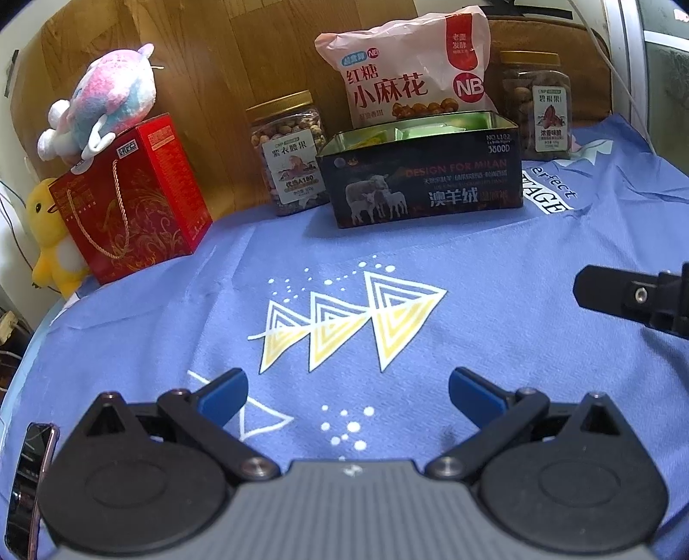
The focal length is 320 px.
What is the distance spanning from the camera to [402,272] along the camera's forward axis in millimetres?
248

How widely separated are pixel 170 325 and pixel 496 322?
273mm

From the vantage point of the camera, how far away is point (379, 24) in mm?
333

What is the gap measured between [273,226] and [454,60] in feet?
1.062

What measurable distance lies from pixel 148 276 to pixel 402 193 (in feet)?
1.068

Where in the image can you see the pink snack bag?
[408,73]

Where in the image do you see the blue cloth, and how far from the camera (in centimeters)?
(495, 267), 22.7 centimeters

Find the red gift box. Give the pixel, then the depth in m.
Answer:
[129,198], 0.333 m

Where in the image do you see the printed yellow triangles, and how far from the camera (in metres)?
[345, 327], 0.221 metres

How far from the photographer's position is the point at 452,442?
14.1 centimetres

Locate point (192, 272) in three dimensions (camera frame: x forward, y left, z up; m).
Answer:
(0.335, 0.184, 0.026)

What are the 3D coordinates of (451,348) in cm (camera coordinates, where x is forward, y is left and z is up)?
(18.5, -5.9, -3.2)

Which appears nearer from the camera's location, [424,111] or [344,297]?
[344,297]

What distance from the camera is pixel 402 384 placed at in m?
0.175

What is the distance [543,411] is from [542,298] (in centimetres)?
14.0

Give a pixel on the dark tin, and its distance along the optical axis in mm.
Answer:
[424, 176], 287 mm

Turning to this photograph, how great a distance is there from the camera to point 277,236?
35.5 centimetres

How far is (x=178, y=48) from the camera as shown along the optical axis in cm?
31.4

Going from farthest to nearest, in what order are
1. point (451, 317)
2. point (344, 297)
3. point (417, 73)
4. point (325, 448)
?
point (417, 73) > point (344, 297) > point (451, 317) > point (325, 448)

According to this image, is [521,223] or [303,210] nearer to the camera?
[521,223]

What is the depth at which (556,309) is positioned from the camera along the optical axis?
0.182 meters

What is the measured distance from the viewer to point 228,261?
332 millimetres
